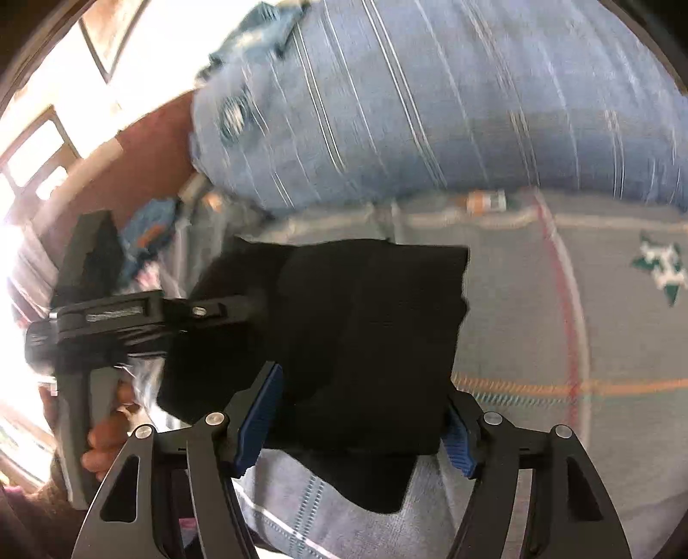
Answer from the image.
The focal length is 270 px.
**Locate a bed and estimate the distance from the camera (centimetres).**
(516, 301), 18.2 cm

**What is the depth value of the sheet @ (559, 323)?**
The range from the camera to the sheet @ (559, 323) is 15.0 cm.

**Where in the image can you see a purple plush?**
There isn't a purple plush in this view.

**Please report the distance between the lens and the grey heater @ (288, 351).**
I don't see the grey heater anywhere in the frame.

